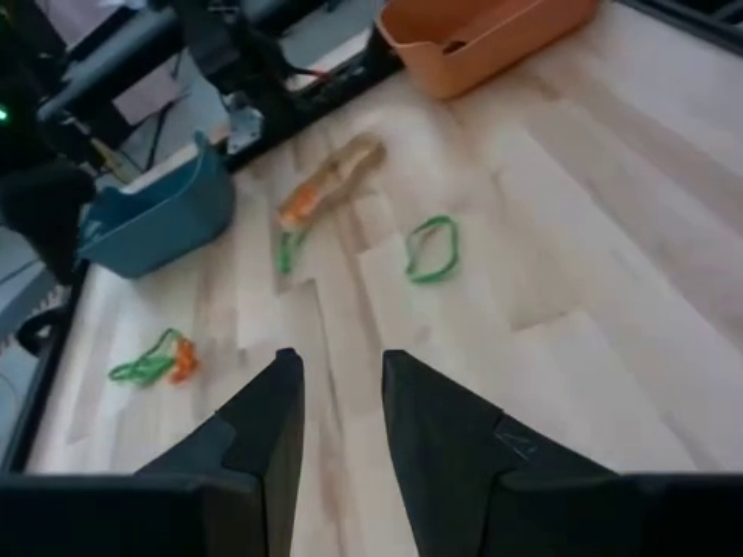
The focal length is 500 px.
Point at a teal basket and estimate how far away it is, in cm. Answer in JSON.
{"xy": [147, 225], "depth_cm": 57.4}
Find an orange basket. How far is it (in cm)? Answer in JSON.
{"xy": [454, 62], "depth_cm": 48.6}
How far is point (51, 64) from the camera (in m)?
1.045
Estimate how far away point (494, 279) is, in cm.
35.9
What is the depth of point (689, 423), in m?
0.245
